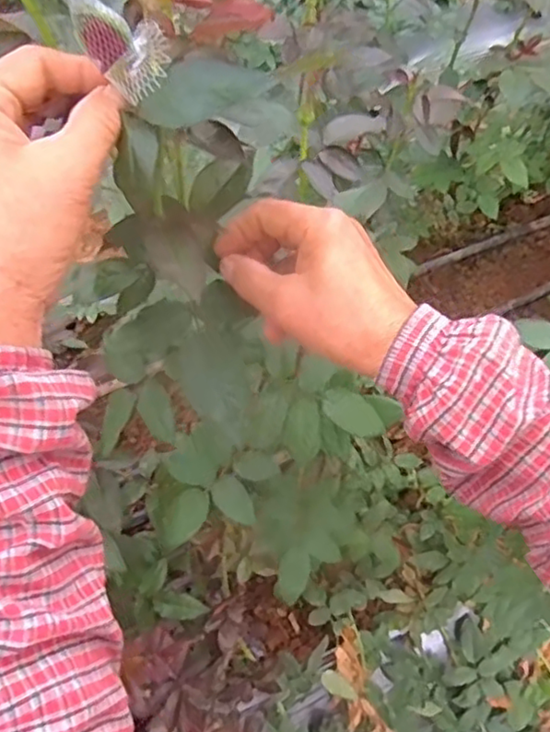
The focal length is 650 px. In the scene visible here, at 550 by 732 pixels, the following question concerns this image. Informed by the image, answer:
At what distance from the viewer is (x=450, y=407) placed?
0.341 metres

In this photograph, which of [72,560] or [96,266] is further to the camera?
[96,266]

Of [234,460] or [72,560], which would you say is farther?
[234,460]

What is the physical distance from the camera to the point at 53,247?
286 millimetres

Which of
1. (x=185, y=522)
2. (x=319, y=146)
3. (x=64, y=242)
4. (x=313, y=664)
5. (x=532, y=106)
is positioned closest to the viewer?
(x=64, y=242)

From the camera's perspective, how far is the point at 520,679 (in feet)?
3.430

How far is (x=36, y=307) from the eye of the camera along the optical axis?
289 mm

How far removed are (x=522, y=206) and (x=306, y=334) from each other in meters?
1.193

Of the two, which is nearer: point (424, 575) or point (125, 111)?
point (125, 111)

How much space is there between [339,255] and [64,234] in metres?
0.151

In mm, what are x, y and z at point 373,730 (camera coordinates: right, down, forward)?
(147, 545, 972)

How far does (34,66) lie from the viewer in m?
0.305

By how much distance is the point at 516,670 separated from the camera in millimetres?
1049

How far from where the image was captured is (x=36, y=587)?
0.268m

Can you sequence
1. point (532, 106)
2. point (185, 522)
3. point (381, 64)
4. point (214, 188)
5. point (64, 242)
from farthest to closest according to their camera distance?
point (532, 106), point (381, 64), point (185, 522), point (214, 188), point (64, 242)

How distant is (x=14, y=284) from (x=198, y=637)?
2.085ft

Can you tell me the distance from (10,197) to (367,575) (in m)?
0.900

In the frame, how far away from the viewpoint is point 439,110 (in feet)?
2.495

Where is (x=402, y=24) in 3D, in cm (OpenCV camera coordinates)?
(18.0, -48.4, 93.6)

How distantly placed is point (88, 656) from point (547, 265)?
1.249 meters

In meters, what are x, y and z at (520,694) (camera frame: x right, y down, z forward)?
(0.393, 0.525, 1.042)

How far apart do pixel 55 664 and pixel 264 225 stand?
0.857ft

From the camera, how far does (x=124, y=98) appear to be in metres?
0.312
